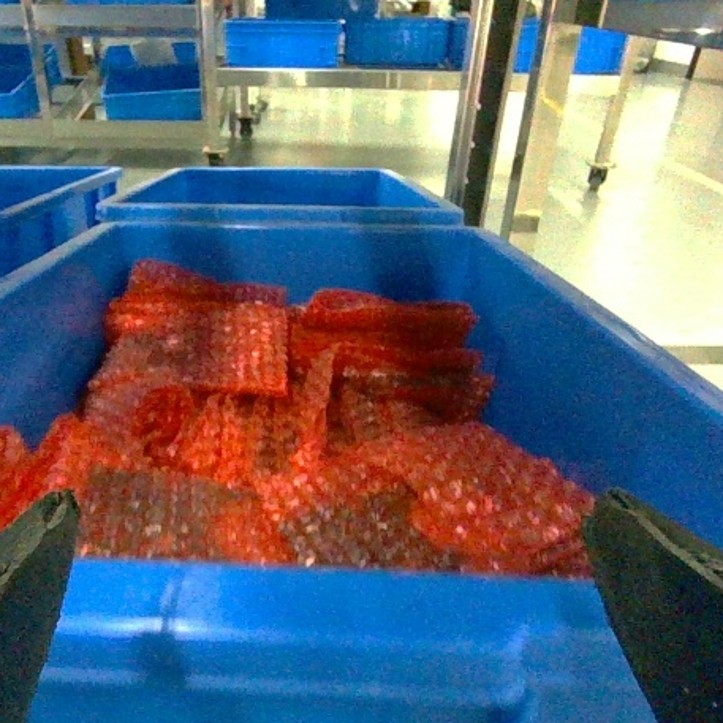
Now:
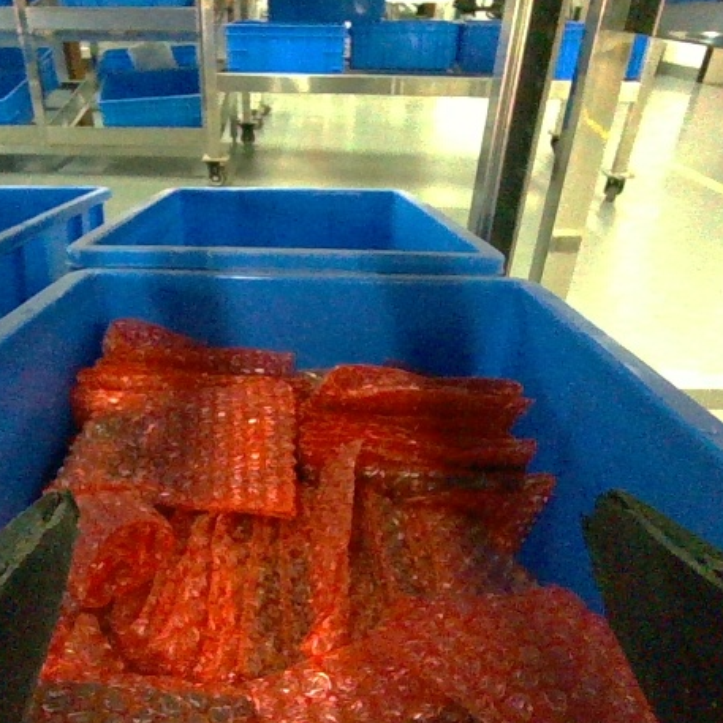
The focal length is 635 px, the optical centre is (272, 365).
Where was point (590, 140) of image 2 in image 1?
[550, 118]
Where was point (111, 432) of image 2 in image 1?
[139, 344]
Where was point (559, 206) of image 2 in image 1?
[523, 178]
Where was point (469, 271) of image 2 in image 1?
[432, 221]
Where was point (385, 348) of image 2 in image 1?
[364, 288]
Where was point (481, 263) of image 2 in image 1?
[443, 216]
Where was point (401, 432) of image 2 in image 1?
[372, 342]
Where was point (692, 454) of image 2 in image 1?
[576, 325]
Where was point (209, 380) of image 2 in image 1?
[217, 307]
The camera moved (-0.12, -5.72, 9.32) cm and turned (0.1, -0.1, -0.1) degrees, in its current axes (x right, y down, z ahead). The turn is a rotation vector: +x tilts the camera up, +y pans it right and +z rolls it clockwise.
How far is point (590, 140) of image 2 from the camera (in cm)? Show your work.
Match in image 1: (550, 118)
Lens distortion: small
With the camera's turn undone = (550, 118) rotated by (-0.1, 0.1, 0.1) degrees = (552, 120)
Disparity in x = 552 − 590 = -38 px
Pixels from centre = 552 − 272 = 280 px
Depth = (focal length × move right − pixels from centre × move ahead) / disparity = (635 × (-0.12) − 280 × 9.32) / (-38) = (-76.2 − 2609.6) / (-38) = -2685.8 / (-38) = 70.7 cm
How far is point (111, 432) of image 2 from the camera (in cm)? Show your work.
Match in image 1: (139, 344)
Lens distortion: small
With the camera's turn undone = (139, 344) rotated by (-0.1, 0.1, 0.1) degrees = (140, 345)
Disparity in y = 345 − 432 = -87 px
Pixels from centre = 345 − 365 = -20 px
Depth = (focal length × move down − pixels from centre × move ahead) / disparity = (635 × (-5.72) − (-20) × 9.32) / (-87) = (-3632.2 − (-186.4)) / (-87) = -3445.8 / (-87) = 39.6 cm
